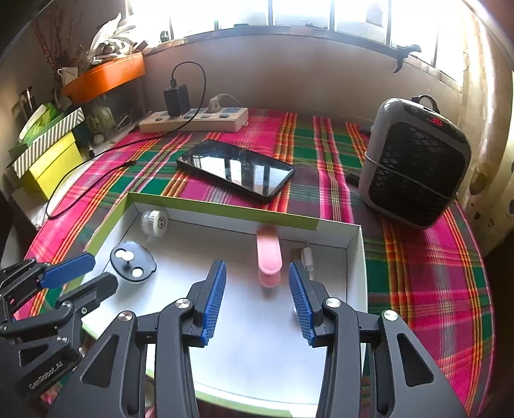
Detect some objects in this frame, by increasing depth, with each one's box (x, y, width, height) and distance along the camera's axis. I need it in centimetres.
white shallow box: [83, 193, 284, 224], 11.8 cm
pink plastic object: [257, 227, 25, 61], 14.6 cm
white plastic connector: [301, 242, 13, 38], 15.6 cm
black oval plastic part: [110, 241, 47, 42], 15.9 cm
white plastic knob: [141, 210, 27, 27], 17.4 cm
black smartphone: [177, 140, 118, 62], 23.9 cm
white power strip: [139, 107, 109, 25], 33.3 cm
black power adapter: [164, 76, 27, 41], 34.2 cm

